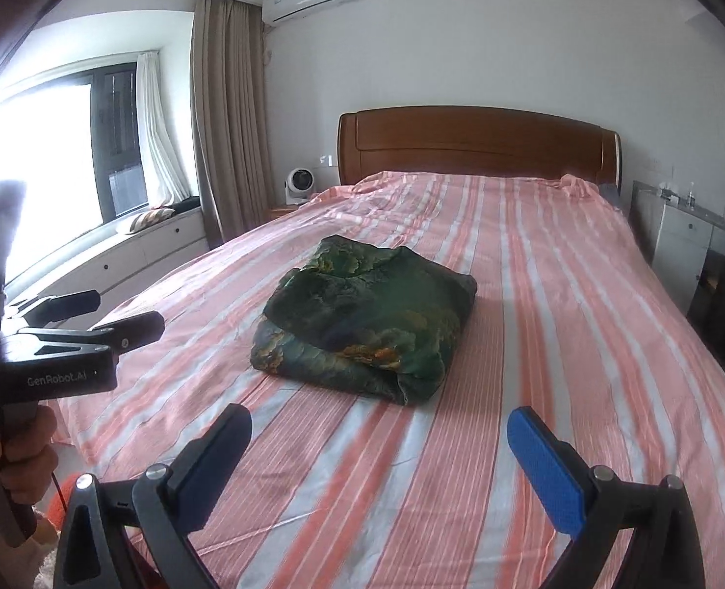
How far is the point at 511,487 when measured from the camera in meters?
0.25

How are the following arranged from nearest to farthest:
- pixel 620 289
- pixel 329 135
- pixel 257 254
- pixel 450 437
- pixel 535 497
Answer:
pixel 535 497, pixel 450 437, pixel 620 289, pixel 257 254, pixel 329 135

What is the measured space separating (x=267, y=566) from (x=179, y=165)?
283.4 centimetres

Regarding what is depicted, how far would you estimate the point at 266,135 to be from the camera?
88.58 inches

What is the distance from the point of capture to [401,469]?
29.3 cm

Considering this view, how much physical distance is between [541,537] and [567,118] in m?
2.07

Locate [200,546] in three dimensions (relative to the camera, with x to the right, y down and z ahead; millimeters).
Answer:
(-180, 259, 201)

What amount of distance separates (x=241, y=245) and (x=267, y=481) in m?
1.04

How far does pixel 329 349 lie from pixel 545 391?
0.32 m

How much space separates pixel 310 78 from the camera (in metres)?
1.92

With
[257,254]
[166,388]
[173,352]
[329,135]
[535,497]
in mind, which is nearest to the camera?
[535,497]

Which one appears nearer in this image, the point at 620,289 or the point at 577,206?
the point at 620,289

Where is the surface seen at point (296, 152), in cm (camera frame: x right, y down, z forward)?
(-55.2, -117.1, 225.3)

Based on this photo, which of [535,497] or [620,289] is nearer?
[535,497]

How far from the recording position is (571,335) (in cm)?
47.8

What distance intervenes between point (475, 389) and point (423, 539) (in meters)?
0.23

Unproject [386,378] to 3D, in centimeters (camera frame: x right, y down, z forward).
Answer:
(3.1, 10.9, 38.4)

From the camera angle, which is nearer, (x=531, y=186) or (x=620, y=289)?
(x=620, y=289)

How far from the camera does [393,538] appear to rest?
0.723ft

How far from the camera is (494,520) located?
218 millimetres

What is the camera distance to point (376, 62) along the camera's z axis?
66.11 inches

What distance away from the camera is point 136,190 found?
2.15 metres

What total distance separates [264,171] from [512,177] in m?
1.92
